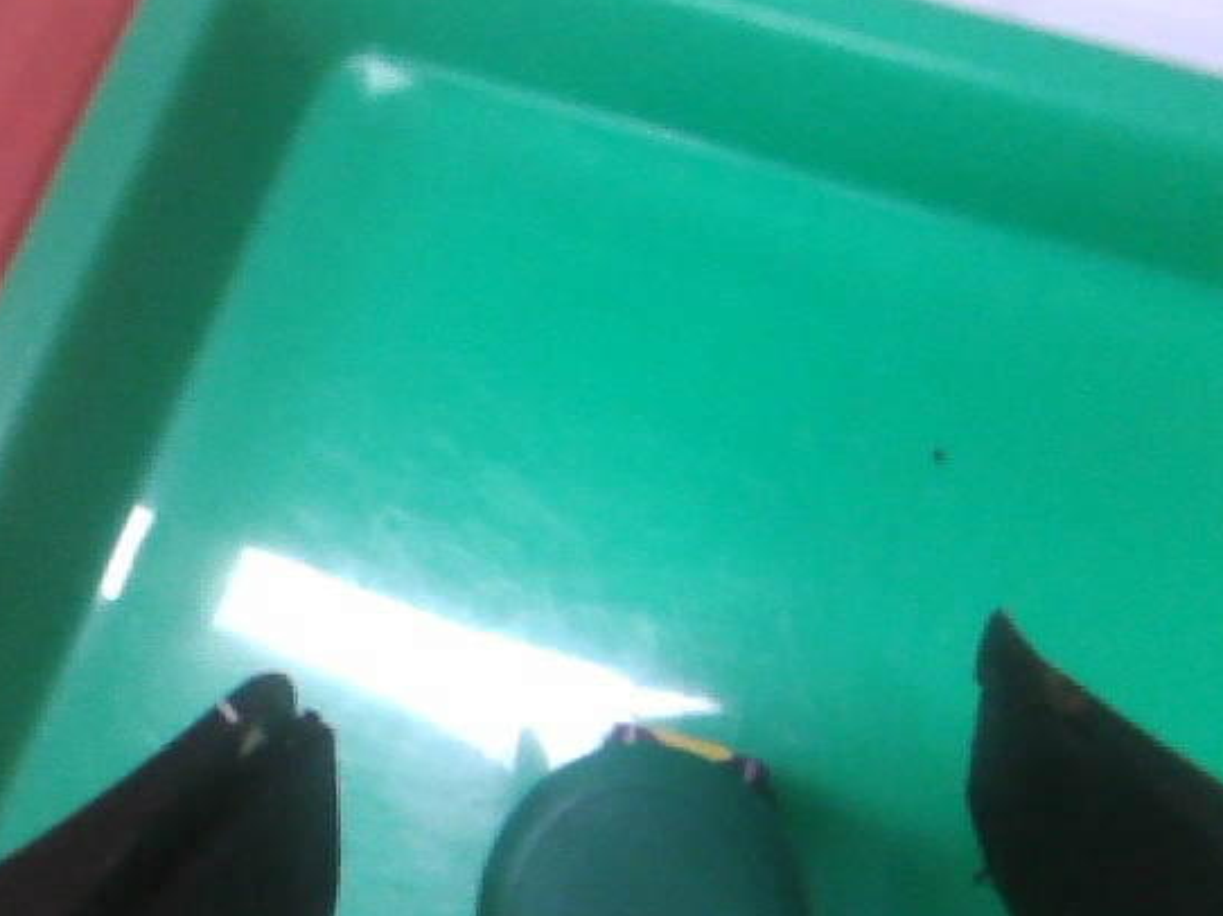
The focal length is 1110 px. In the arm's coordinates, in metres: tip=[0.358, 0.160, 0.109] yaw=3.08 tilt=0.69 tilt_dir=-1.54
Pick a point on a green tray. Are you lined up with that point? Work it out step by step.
Green tray: at (531, 335)
Spot straight below the gripper: (660, 755)
Offset right in the image ≈ -0.028 m
Offset up in the image ≈ 0.087 m
Image right, in the arm's axes = (cos(yaw), sin(yaw)) = (cos(3.08), sin(3.08)) = (-0.998, 0.062)
Image up, in the arm's axes = (-sin(yaw), cos(yaw)) = (-0.062, -0.998)
Move = offset right × image right + offset up × image up = -0.028 × (-0.998, 0.062) + 0.087 × (-0.062, -0.998) = (0.023, -0.089) m
Goal = tip + move = (0.358, 0.160) + (0.023, -0.089) = (0.381, 0.071) m
Distance to move = √(0.023² + (-0.089)²) = 0.092 m
Lined up (within 0.02 m)? 0.092 ≥ 0.02, so no
